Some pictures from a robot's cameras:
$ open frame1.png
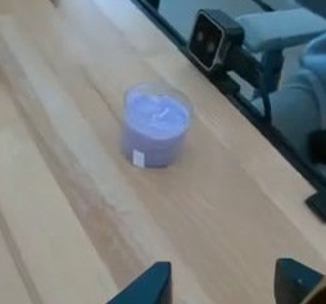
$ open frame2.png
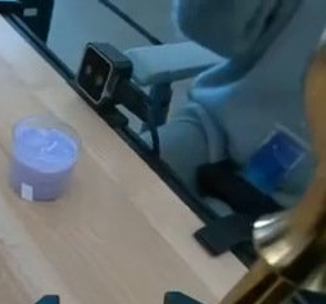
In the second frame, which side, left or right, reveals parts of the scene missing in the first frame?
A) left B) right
B
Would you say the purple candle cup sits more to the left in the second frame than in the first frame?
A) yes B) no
A
